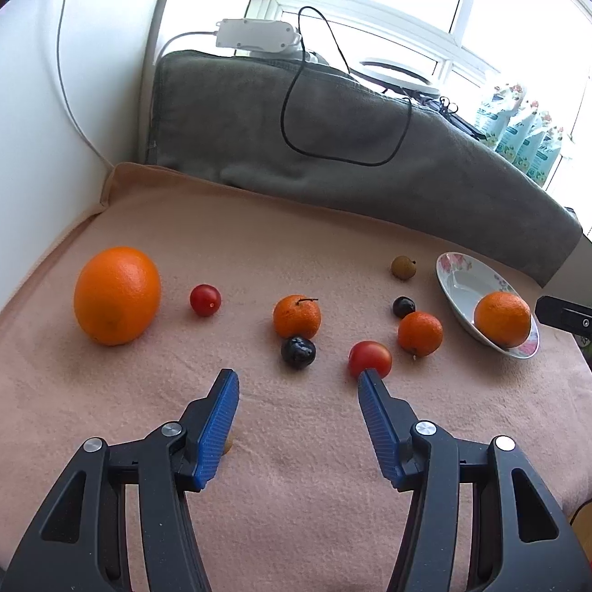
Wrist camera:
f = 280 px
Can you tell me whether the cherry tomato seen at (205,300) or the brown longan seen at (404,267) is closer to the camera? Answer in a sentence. Measured from the camera, the closer of the cherry tomato seen at (205,300) and the brown longan seen at (404,267) is the cherry tomato.
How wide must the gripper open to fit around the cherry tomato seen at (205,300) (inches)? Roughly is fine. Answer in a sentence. Edge to edge, the cherry tomato seen at (205,300) spans 1 in.
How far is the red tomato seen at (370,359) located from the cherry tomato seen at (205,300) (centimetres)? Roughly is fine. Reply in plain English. Straight-line distance, the red tomato seen at (370,359) to the cherry tomato seen at (205,300): 13 cm.
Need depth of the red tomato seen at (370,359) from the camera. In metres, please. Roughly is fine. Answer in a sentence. The camera sees the red tomato seen at (370,359) at a depth of 0.19 m.
